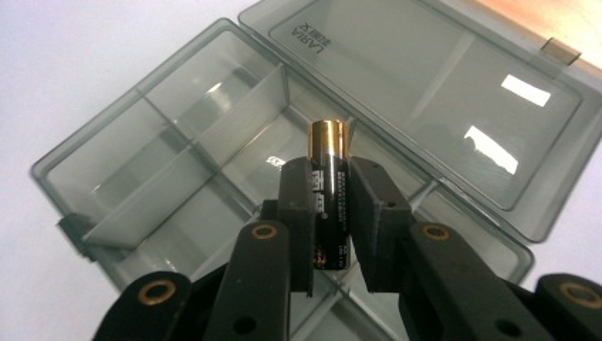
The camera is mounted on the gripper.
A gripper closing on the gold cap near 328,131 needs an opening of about twelve millimetres.
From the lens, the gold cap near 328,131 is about ninety-nine millimetres away.
